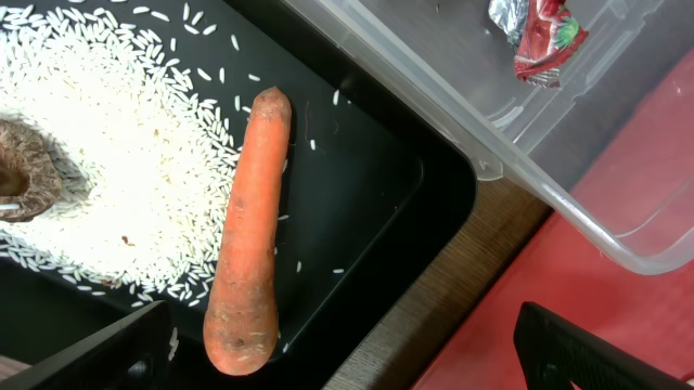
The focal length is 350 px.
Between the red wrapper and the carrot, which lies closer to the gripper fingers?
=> Of the red wrapper and the carrot, the one the claw is nearest to is the carrot.
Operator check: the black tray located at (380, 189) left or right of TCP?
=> To reach the black tray, the hand has to go right.
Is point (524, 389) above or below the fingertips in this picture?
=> Point (524, 389) appears below the fingertips in the picture.
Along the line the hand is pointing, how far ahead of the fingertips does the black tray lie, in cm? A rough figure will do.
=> Ignoring sideways offset, the black tray is ahead of the fingertips along the approach axis by 11 cm.
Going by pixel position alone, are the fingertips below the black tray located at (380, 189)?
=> Yes.
